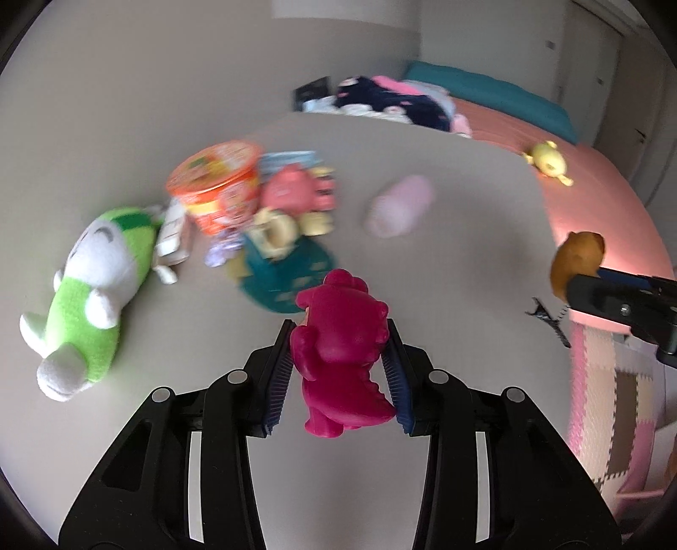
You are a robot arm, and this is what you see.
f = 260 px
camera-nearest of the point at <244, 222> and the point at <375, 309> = The point at <375, 309>.
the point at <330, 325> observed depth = 9cm.
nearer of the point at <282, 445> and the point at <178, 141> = The point at <282, 445>.
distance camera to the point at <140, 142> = 23cm.
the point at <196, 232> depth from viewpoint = 25cm.
